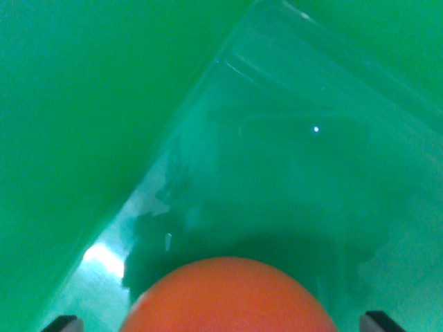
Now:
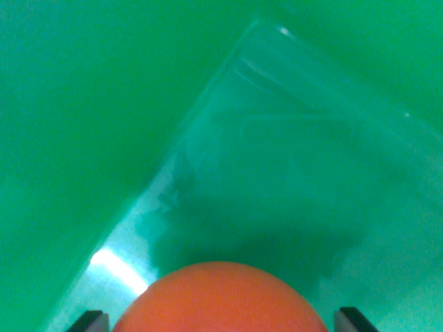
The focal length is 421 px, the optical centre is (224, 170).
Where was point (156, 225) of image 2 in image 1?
[154, 219]
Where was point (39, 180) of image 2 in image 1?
[17, 161]
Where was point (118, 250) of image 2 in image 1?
[112, 246]
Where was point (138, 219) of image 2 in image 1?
[135, 213]
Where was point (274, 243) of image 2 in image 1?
[282, 240]
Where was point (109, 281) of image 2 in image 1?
[103, 280]
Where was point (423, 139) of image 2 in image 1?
out of view
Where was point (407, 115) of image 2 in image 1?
[430, 99]
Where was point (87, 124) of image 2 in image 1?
[73, 98]
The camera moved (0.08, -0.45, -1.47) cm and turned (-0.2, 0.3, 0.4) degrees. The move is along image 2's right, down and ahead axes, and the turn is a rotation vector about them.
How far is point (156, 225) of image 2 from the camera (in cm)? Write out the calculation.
Match in image 1: (154, 219)
Lens distortion: small
With the camera's turn undone = (154, 219) rotated by (0.2, -0.3, -0.4) degrees = (152, 218)
Shift in y = 218 - 225 = -7 px, too small to triangulate
Estimated depth ≈ 18.1 cm
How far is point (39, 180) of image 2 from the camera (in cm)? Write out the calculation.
Match in image 1: (17, 161)
Lens distortion: small
With the camera's turn undone = (17, 161) rotated by (0.2, -0.3, -0.4) degrees = (14, 161)
Shift in x = 14 - 39 = -25 px
Pixels from centre = 14 - 224 = -210 px
Depth = (focal length * move right - pixels from centre * move ahead) / shift = (421 * 0.08 - (-210) * (-1.47)) / (-25) = (33.68 - 308.7) / (-25) = -275.02 / (-25) = 11.0 cm
